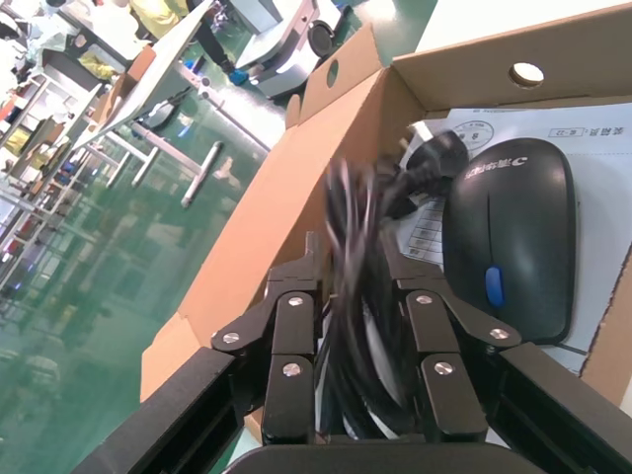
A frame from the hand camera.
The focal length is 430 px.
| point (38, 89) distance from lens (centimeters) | 465.4 |
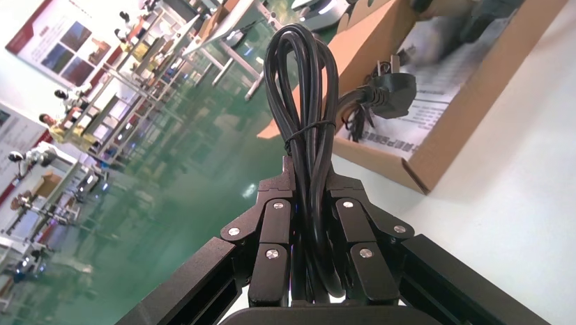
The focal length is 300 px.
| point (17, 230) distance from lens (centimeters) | 524.3 |
